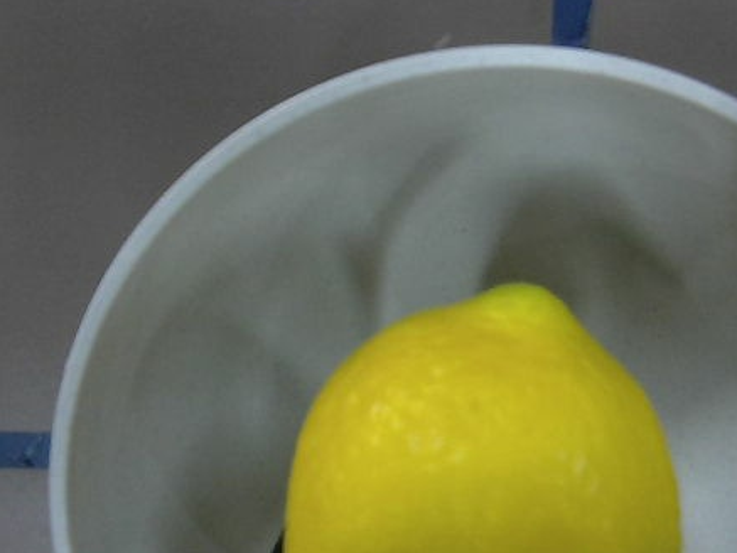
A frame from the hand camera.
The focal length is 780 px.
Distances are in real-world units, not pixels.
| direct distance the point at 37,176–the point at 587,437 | 154 millimeters |
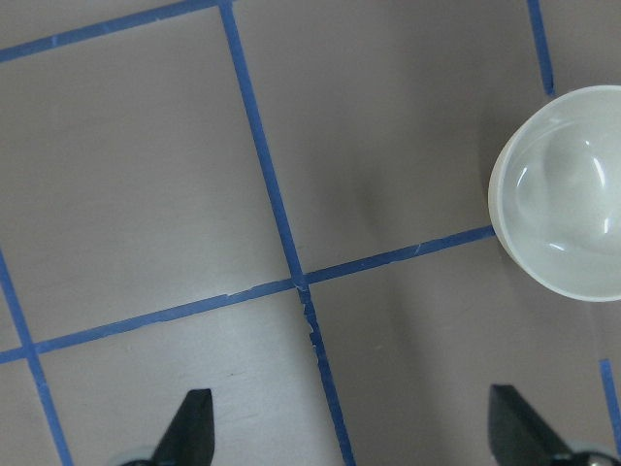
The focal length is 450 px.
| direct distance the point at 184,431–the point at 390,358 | 301 millimeters |
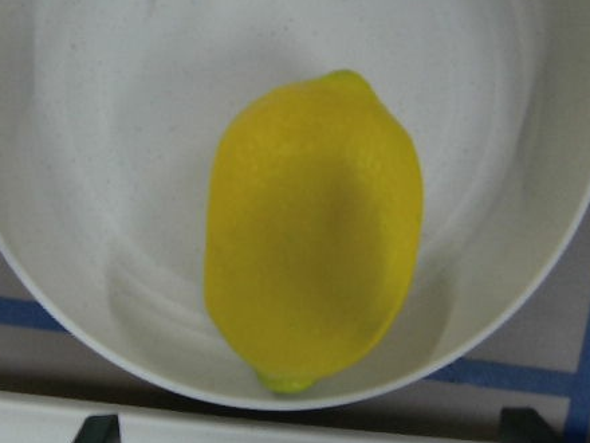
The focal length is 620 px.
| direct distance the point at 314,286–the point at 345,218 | 19 millimeters |
